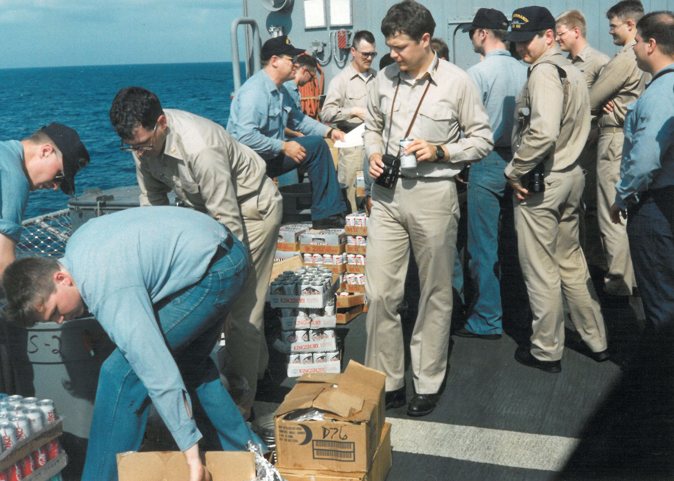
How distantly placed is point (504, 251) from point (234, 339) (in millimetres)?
3335

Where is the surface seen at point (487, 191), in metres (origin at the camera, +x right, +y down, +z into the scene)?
(1.11, -0.36, 4.65)

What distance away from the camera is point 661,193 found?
3.42 metres

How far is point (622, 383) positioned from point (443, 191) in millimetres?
1800

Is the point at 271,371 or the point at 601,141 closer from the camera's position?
the point at 271,371

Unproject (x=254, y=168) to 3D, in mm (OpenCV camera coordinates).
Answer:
(-496, -435, 3797)

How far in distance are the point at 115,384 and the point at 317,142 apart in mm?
3744

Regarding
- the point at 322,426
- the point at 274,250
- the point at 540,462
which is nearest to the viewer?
the point at 322,426

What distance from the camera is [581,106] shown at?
13.2 ft

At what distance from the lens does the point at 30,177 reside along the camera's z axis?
309 centimetres

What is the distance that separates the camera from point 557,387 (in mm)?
4086

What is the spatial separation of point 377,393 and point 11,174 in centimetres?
200

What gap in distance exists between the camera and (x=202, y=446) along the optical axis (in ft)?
10.8

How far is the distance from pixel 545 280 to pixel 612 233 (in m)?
1.64

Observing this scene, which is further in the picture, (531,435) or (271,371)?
(271,371)

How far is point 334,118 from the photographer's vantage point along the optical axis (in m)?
7.29

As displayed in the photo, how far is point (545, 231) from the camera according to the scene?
4.13m

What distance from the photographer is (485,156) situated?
11.9 ft

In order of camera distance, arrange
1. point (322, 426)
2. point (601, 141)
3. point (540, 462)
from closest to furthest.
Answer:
point (322, 426) < point (540, 462) < point (601, 141)

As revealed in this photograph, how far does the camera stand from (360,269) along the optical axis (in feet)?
18.0

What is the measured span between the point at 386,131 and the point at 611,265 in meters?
2.91

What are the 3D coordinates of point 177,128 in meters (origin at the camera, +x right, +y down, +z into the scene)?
(-0.83, -0.58, 3.27)

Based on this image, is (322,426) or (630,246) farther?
(630,246)
